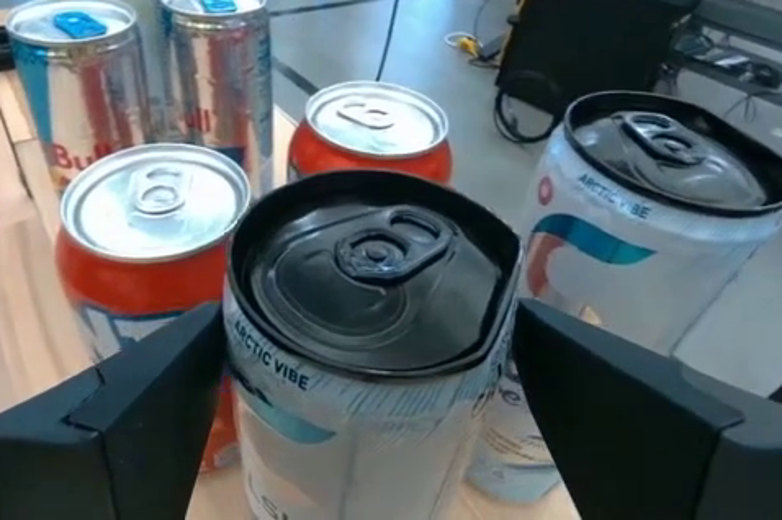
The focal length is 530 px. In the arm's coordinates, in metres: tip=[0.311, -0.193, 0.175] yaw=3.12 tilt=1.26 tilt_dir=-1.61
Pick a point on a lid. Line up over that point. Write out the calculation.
Lid: pixel (156, 201)
Spot straight below the gripper: (375, 319)
Offset right in the picture ≈ -0.059 m
Offset up in the picture ≈ 0.053 m
Picture right, in the arm's axes = (cos(yaw), sin(yaw)) = (cos(3.12), sin(3.12)) = (-1.000, 0.022)
Picture up, in the arm's axes = (-sin(yaw), cos(yaw)) = (-0.022, -1.000)
Move = offset right × picture right + offset up × picture up = -0.059 × (-1.000, 0.022) + 0.053 × (-0.022, -1.000) = (0.058, -0.054) m
Target = tip + move = (0.311, -0.193) + (0.058, -0.054) = (0.369, -0.247) m
Length of the move = √(0.058² + (-0.054)²) = 0.079 m
Already lined up (within 0.02 m)? 0.079 ≥ 0.02, so no
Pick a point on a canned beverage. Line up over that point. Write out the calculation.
Canned beverage: pixel (373, 260)
Spot straight below the gripper: (375, 319)
Offset right in the picture ≈ -0.003 m
Offset up in the picture ≈ -0.005 m (as if seen from straight overhead; perspective puts the point's pixel above the landing spot)
Picture right, in the arm's axes = (cos(yaw), sin(yaw)) = (cos(3.12), sin(3.12)) = (-1.000, 0.022)
Picture up, in the arm's axes = (-sin(yaw), cos(yaw)) = (-0.022, -1.000)
Move = offset right × picture right + offset up × picture up = -0.003 × (-1.000, 0.022) + (-0.005) × (-0.022, -1.000) = (0.003, 0.005) m
Target = tip + move = (0.311, -0.193) + (0.003, 0.005) = (0.314, -0.188) m
Length of the move = √(0.003² + 0.005²) = 0.006 m
Already lined up (within 0.02 m)? 0.006 < 0.02, so yes
